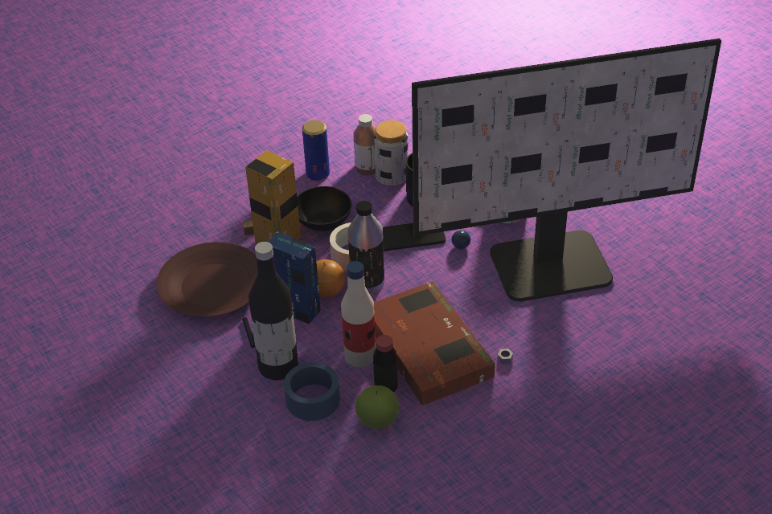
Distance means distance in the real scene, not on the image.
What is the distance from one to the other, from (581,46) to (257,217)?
1.052 meters

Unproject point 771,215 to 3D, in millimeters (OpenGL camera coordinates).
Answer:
(817, 88, -2591)

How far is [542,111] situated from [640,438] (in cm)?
61.1

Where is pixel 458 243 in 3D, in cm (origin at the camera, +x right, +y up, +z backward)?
(15.0, 2.7, -251.2)

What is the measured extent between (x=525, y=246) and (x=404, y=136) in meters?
0.356

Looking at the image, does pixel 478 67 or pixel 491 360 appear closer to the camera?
pixel 491 360

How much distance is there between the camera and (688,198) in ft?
8.656

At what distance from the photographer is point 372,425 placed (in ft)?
7.074

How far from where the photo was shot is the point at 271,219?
248.4 cm

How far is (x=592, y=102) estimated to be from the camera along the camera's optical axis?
222.3 cm

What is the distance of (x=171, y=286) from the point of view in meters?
2.460

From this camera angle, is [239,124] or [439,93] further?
[239,124]

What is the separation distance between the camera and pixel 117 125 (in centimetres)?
288.4

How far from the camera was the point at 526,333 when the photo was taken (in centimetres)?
235.5

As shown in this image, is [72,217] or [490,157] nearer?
[490,157]

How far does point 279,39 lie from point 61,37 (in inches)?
22.44

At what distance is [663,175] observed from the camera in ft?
7.816
